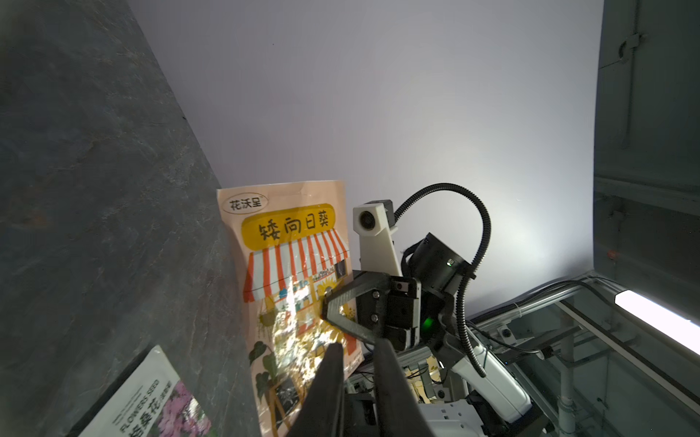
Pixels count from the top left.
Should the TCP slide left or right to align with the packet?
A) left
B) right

A

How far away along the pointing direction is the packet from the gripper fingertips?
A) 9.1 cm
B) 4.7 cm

A

